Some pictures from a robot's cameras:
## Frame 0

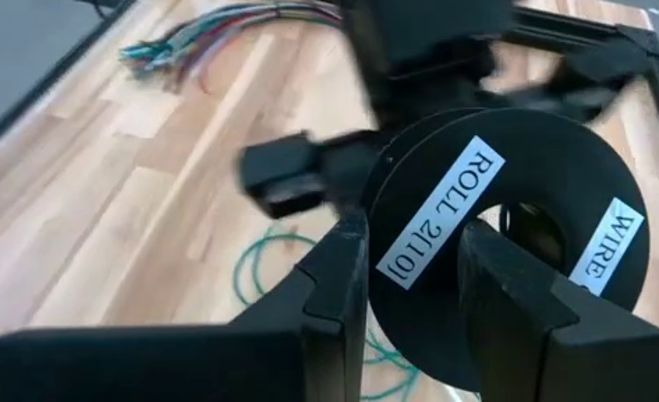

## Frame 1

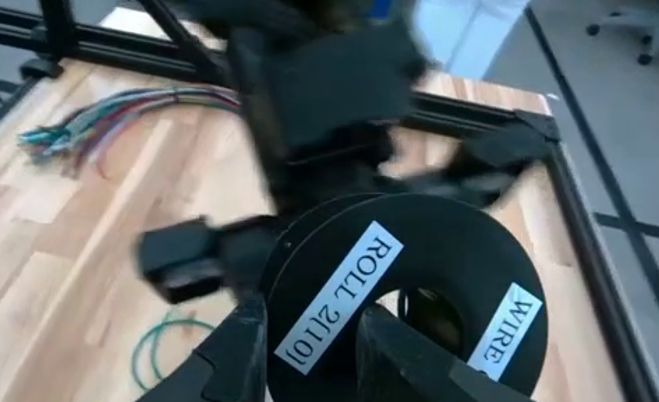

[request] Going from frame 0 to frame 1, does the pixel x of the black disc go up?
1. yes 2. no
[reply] 2
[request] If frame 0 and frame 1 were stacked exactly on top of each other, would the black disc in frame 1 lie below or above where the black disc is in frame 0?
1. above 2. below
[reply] 2
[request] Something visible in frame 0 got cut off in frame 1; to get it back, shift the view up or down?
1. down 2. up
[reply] 1
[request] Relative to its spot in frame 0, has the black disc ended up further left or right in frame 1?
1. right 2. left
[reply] 2
